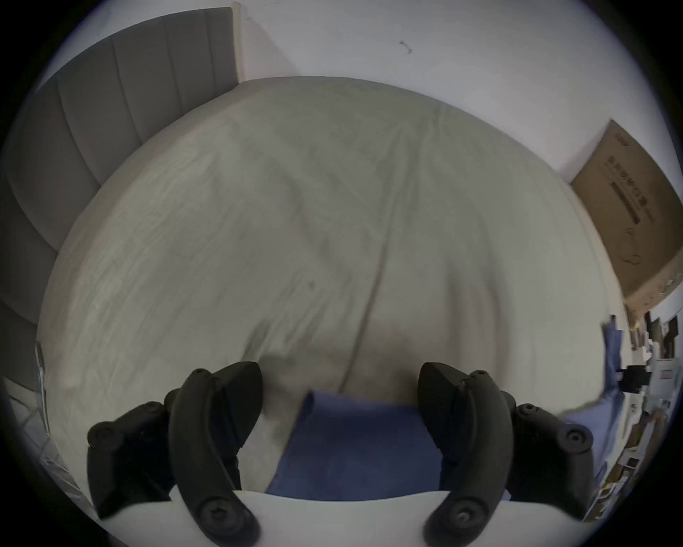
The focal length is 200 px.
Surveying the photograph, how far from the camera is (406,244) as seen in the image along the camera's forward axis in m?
0.145

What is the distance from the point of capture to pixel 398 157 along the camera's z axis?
0.666 feet

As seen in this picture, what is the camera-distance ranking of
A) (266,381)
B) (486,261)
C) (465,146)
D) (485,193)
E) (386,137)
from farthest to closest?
(465,146) > (386,137) > (485,193) > (486,261) > (266,381)

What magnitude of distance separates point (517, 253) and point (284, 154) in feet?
0.881

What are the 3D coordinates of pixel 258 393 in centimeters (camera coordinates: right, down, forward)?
(-4.4, 6.4, 9.0)

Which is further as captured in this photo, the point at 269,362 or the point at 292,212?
the point at 292,212

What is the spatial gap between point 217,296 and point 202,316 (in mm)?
17

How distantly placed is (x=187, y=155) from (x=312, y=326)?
0.293 m

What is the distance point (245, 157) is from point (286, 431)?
253 millimetres

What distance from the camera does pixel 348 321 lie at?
116 mm

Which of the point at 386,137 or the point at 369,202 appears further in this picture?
the point at 386,137

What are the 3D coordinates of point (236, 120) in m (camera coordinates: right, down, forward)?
(-0.179, -0.259, 0.246)

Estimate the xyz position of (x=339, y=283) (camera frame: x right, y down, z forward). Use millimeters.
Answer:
(-1, 6, 127)

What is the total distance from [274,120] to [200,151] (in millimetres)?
120

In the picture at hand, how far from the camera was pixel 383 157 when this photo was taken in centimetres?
19.9

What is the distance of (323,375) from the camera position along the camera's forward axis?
10.1 centimetres

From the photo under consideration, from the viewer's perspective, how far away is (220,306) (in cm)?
11.4

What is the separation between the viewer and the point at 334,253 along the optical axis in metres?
0.137

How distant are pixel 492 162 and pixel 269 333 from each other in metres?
0.395

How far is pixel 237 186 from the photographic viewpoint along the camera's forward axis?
0.539ft

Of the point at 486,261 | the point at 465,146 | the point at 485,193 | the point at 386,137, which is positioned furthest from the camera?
the point at 465,146

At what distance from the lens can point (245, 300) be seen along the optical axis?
0.117 metres

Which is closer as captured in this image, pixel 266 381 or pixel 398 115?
pixel 266 381
